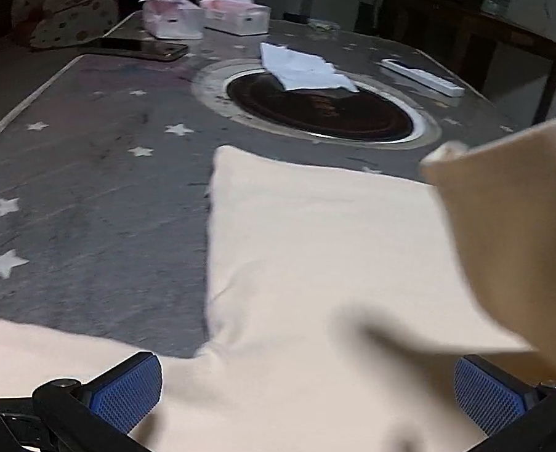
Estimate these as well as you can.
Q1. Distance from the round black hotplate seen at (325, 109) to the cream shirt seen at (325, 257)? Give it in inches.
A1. About 12.4 in

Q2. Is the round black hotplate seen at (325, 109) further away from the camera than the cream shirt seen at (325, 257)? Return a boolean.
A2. True

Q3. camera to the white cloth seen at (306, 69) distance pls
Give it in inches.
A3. About 26.0 in

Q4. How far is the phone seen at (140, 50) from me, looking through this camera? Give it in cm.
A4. About 62.3 cm

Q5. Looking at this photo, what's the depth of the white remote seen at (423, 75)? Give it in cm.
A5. About 74.5 cm

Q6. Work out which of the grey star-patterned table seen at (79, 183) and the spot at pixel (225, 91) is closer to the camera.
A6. The grey star-patterned table seen at (79, 183)

